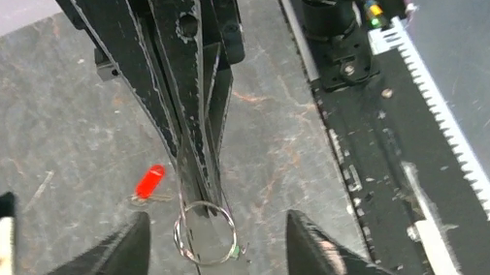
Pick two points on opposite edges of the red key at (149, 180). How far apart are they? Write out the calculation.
Physical size ≈ 5.0 cm
Opposite edges: (138, 198), (160, 165)
Apparent size = √((160 - 138)² + (198 - 165)²) = 40 px
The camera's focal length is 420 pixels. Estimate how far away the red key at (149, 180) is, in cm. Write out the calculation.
Depth = focal length × physical size / apparent size = 420 × 5.0 / 40 = 52.5 cm
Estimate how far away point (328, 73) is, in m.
0.52
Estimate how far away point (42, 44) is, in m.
0.73
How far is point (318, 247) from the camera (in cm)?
10.8
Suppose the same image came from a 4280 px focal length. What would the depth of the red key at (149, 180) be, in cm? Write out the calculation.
Depth = focal length × physical size / apparent size = 4280 × 5.0 / 40 = 535.0 cm
